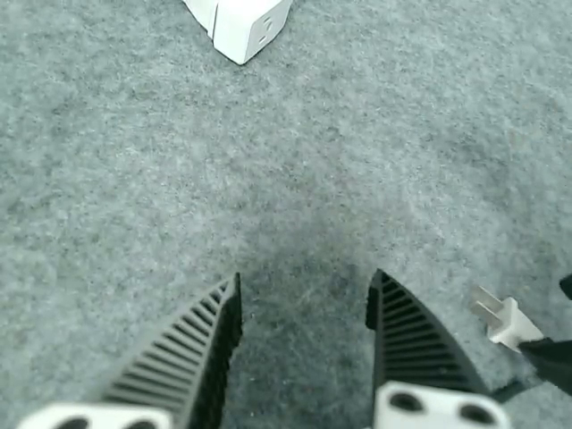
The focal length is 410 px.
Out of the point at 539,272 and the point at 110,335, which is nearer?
the point at 110,335

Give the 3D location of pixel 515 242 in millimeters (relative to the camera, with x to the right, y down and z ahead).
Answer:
(118, 15, 201)

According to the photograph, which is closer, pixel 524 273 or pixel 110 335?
pixel 110 335

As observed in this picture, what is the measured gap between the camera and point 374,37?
214mm

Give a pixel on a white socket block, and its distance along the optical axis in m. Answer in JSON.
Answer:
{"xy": [239, 18], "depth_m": 0.176}

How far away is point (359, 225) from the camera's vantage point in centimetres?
18.0

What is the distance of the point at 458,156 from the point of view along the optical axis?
0.676ft

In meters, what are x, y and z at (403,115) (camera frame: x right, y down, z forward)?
(0.064, -0.049, 0.204)

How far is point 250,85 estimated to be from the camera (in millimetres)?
185

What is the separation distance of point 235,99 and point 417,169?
9.3 cm

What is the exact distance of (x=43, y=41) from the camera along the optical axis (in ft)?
0.55

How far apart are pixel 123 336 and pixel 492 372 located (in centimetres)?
15.6

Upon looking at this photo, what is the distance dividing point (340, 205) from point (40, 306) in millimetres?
122

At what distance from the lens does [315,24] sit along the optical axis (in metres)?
0.20

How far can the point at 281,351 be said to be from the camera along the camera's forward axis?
0.16 metres

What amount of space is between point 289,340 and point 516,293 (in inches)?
4.54

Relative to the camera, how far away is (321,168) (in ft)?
0.60
